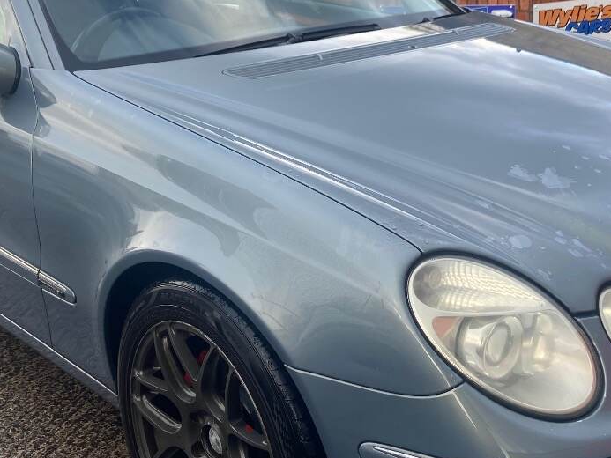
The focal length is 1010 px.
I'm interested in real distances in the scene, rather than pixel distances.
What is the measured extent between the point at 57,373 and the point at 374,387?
6.32ft

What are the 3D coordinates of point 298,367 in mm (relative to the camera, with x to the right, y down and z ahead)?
(-13, 260, 1948)

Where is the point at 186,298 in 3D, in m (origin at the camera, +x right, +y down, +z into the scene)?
(-0.25, 0.14, 2.16)

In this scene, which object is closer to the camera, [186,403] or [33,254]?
[186,403]

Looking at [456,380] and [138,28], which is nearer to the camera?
[456,380]

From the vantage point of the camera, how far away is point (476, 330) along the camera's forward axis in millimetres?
1824

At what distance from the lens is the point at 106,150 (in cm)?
242

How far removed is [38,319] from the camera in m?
2.83

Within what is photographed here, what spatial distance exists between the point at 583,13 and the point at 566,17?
0.66ft

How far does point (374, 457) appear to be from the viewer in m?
1.87

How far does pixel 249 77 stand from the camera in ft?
8.52

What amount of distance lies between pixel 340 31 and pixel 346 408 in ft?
5.00

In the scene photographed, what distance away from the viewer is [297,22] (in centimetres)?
310

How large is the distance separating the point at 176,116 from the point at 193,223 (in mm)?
335

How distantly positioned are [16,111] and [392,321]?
136 centimetres

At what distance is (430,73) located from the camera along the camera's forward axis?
2.67m

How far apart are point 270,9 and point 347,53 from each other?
1.27ft

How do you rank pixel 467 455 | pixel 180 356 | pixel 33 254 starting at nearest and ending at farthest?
pixel 467 455
pixel 180 356
pixel 33 254

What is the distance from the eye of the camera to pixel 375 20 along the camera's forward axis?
10.7 feet

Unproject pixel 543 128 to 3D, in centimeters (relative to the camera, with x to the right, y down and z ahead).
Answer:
(55, -24, 234)

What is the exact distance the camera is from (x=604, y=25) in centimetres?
701

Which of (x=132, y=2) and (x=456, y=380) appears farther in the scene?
(x=132, y=2)

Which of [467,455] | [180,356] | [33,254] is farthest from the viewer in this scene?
[33,254]
